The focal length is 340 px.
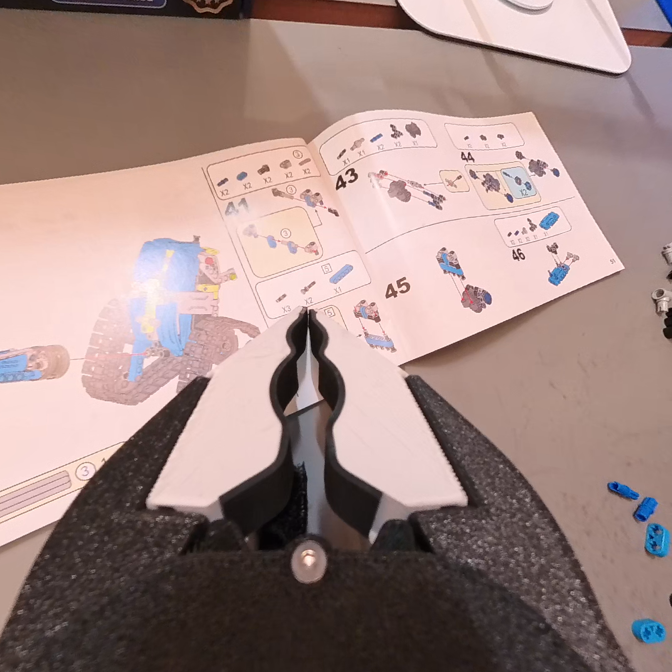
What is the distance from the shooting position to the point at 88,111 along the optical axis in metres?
0.15

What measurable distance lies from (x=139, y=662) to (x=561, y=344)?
229 mm

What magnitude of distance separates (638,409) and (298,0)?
0.32 meters

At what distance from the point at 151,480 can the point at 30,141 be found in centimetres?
16.4

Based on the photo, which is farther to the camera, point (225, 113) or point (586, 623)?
point (225, 113)

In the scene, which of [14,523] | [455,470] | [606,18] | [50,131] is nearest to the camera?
[455,470]

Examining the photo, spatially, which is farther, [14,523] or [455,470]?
[14,523]

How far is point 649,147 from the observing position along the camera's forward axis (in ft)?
0.96

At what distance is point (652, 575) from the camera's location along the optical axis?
18.1cm

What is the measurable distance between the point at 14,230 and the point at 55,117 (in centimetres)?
5.8

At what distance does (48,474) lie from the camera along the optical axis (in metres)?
0.11

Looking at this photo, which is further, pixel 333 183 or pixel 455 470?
pixel 333 183

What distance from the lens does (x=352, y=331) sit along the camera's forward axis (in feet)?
0.53

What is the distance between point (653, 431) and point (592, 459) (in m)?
0.05

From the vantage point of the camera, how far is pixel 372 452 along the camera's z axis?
74mm

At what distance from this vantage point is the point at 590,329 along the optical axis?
215mm

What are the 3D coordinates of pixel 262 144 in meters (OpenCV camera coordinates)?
(-0.038, -0.097, 0.171)

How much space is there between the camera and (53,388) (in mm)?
116

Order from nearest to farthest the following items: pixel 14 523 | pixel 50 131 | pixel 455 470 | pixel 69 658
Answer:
pixel 69 658, pixel 455 470, pixel 14 523, pixel 50 131

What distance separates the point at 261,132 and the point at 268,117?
11 mm

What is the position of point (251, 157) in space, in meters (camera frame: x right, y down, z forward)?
(-0.043, -0.089, 0.167)

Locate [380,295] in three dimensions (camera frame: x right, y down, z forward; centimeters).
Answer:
(2.1, -2.0, 16.8)

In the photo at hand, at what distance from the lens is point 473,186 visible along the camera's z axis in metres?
0.21
